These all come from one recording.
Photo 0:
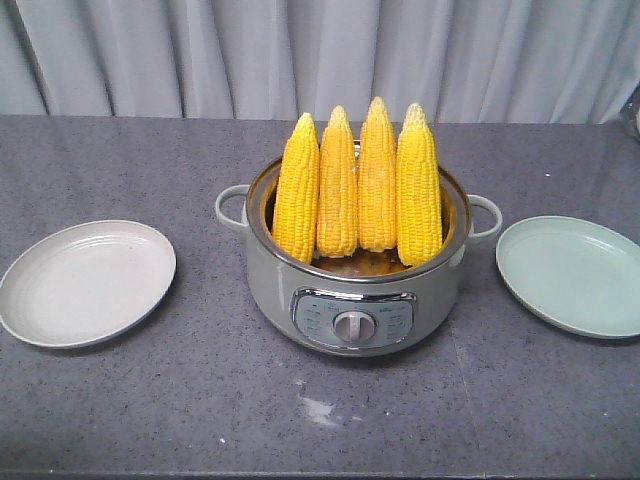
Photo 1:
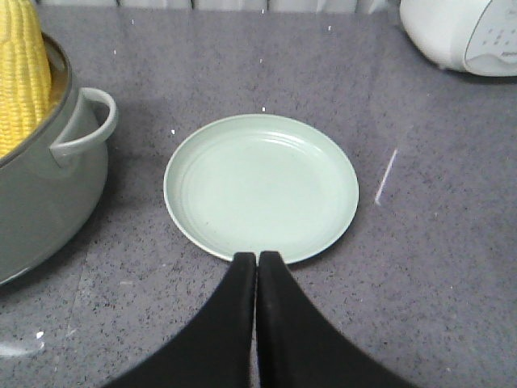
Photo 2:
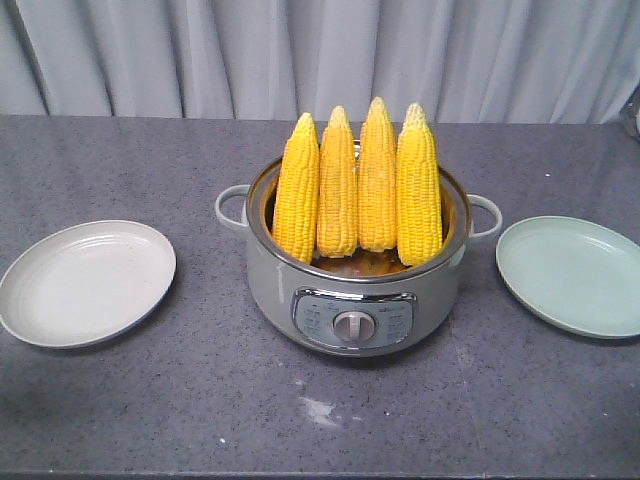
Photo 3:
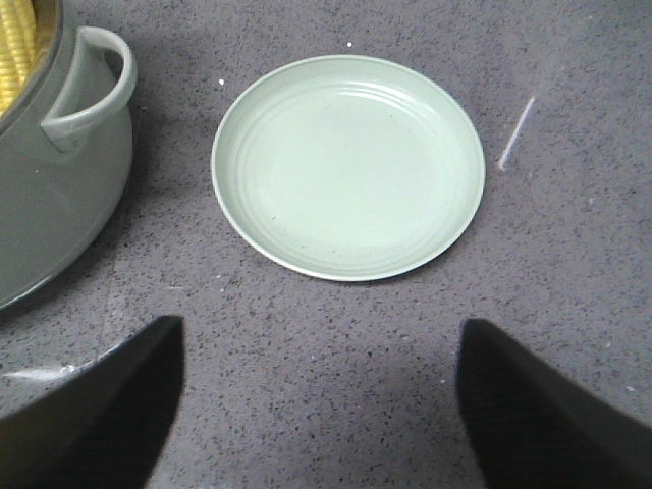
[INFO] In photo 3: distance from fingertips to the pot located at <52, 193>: 0.235m
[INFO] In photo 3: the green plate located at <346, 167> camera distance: 0.393m
